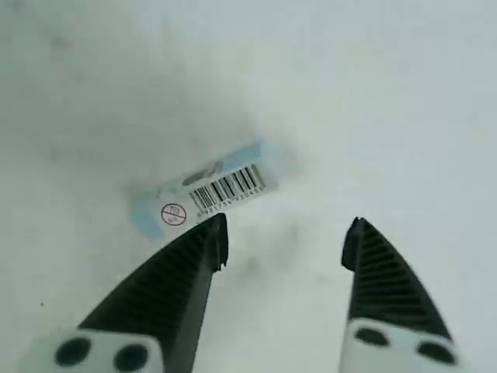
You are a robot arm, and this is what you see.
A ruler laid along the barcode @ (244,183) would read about 4 centimetres.
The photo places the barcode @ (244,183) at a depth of 17 centimetres.
